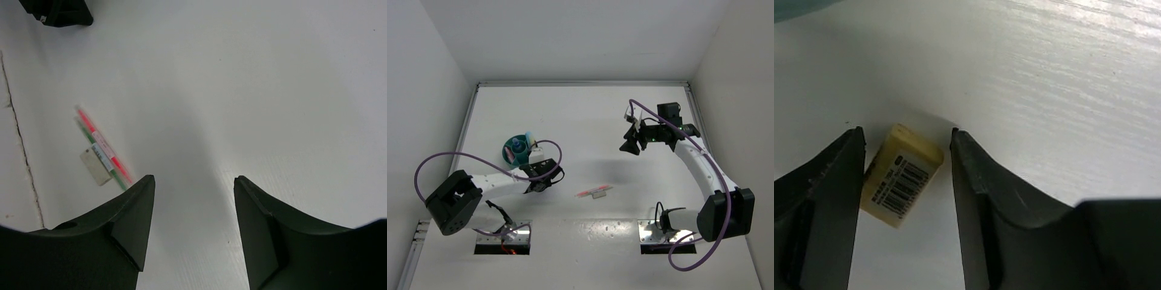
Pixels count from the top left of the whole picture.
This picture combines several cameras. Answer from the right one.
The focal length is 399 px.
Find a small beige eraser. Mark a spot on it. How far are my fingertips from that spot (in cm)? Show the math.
Where the fingertips would meet: pixel (906, 140), depth ≈ 14.9 cm
Small beige eraser: pixel (900, 176), depth ≈ 14.0 cm
Forward = object depth - fingertip depth = 14.0 - 14.9 = -0.9 cm
Right of the fingertips ≈ -0.2 cm
Down from the fingertips ≈ 1.2 cm
Total distance = sqrt(forward^2 + right^2 + down^2) = sqrt((-0.9)^2 + (-0.2)^2 + 1.2^2) = 1.5 cm
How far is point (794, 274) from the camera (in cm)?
7.4
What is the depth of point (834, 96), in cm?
15.1
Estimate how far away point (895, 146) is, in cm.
13.7
